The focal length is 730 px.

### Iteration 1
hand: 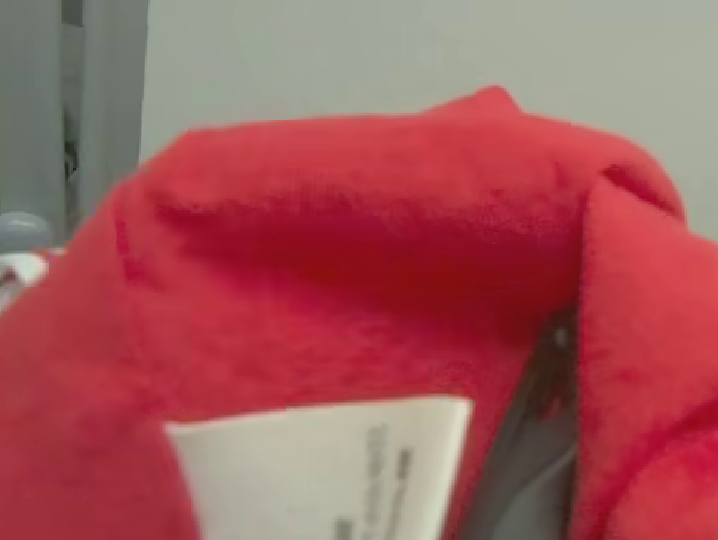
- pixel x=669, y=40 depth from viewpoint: 56.7 cm
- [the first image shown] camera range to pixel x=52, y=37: 49.2 cm
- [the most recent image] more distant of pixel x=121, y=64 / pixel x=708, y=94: Pixel x=708, y=94

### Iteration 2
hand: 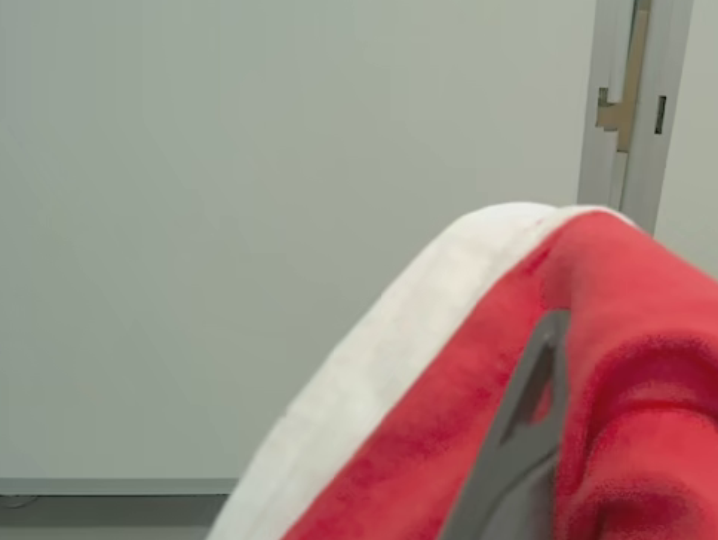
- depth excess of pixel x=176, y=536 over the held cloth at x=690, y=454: 77.8 cm
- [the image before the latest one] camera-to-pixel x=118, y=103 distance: 52.3 cm

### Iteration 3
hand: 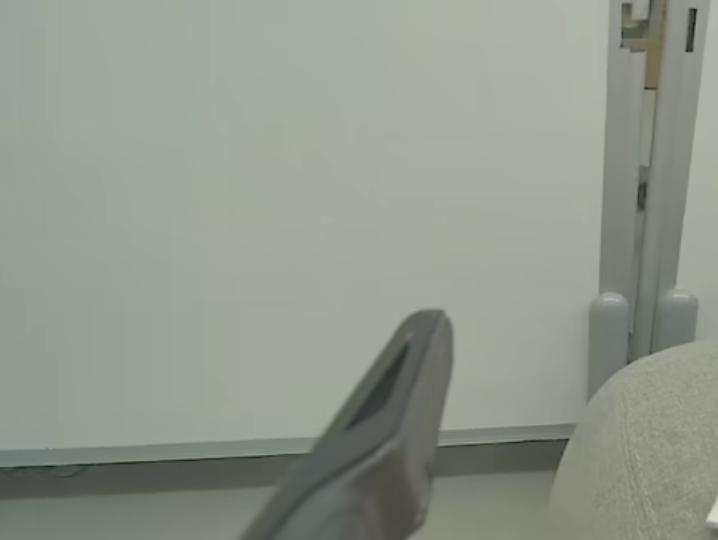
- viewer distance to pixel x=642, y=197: 63.7 cm
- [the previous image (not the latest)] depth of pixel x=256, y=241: 72.7 cm

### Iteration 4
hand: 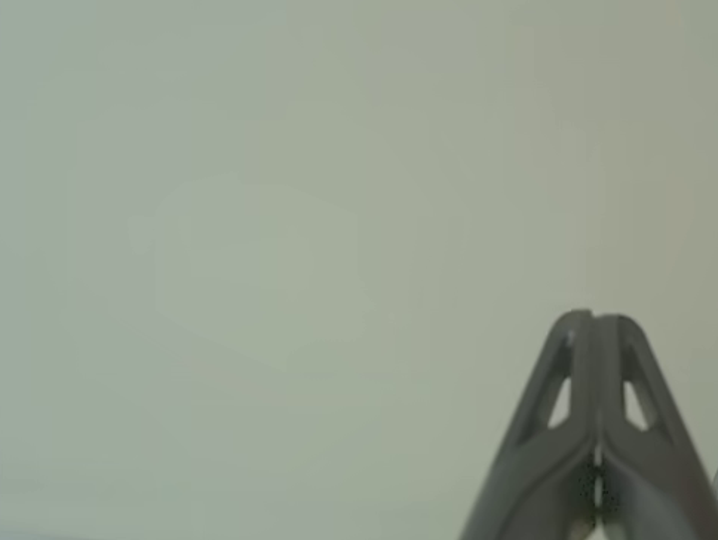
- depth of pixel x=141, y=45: 75.5 cm
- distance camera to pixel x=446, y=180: 77.0 cm
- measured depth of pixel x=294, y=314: 88.1 cm
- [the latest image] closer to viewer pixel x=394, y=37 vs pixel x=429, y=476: Pixel x=394, y=37
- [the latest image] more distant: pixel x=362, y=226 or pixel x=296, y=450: Pixel x=296, y=450
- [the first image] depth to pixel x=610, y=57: 56.7 cm
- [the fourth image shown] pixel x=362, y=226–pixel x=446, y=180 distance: 10.6 cm
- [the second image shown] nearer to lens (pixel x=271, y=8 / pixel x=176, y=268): Pixel x=271, y=8
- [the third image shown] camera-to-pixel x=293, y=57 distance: 62.4 cm
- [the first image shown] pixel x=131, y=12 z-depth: 49.3 cm
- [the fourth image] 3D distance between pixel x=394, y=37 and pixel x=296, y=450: 53.3 cm
